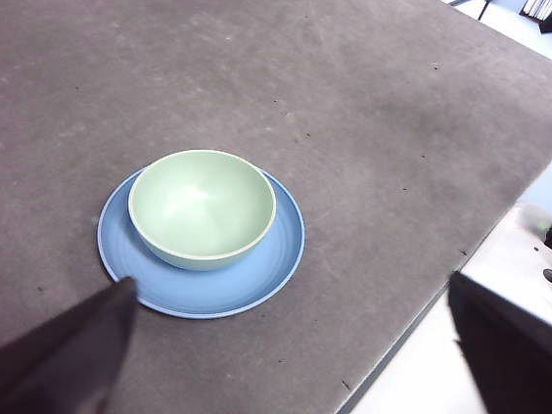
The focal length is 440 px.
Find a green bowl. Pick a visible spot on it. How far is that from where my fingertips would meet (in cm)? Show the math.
Where the fingertips would meet: pixel (297, 286), depth ≈ 12.3 cm
Green bowl: pixel (201, 204), depth ≈ 48.3 cm
Forward = object depth - fingertip depth = 48.3 - 12.3 = 36.0 cm
Right of the fingertips ≈ -10.2 cm
Down from the fingertips ≈ -0.3 cm
Straight-line distance = √(forward² + right² + down²) = √(36.0² + (-10.2)² + (-0.3)²) = 37.4 cm
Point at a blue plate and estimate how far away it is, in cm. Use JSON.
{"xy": [172, 291], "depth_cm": 41.4}
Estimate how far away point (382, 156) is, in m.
0.608
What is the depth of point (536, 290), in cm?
49.5
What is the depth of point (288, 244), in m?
0.467
